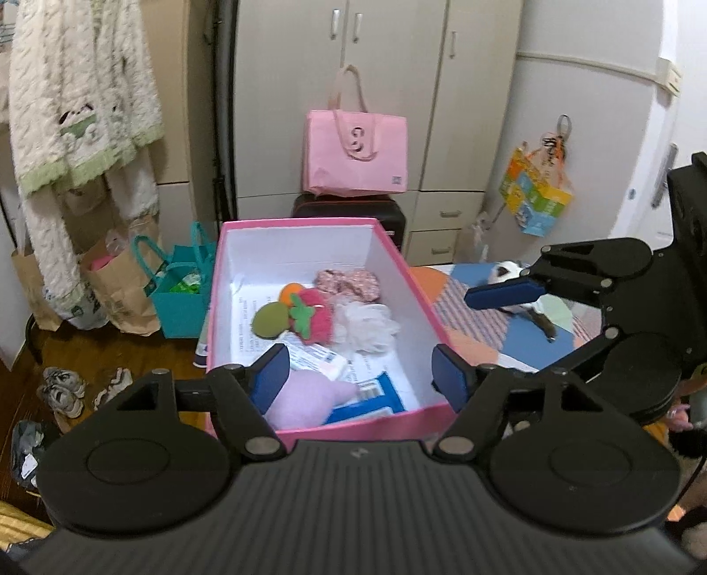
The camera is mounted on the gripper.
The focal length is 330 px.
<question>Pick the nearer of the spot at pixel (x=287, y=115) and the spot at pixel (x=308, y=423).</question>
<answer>The spot at pixel (x=308, y=423)</answer>
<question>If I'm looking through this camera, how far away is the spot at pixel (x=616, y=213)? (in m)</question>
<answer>0.721 m</answer>
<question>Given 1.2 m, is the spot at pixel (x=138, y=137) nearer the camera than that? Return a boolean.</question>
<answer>True</answer>
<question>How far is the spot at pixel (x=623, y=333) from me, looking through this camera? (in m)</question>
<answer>0.119 m</answer>
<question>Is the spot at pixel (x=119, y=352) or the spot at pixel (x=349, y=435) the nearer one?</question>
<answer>The spot at pixel (x=349, y=435)</answer>
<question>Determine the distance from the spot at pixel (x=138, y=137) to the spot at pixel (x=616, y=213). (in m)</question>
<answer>1.414 m</answer>
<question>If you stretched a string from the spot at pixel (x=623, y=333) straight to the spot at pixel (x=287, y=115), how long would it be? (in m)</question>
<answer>1.030 m</answer>
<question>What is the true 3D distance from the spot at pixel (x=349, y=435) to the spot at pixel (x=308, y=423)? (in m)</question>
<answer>0.057 m</answer>
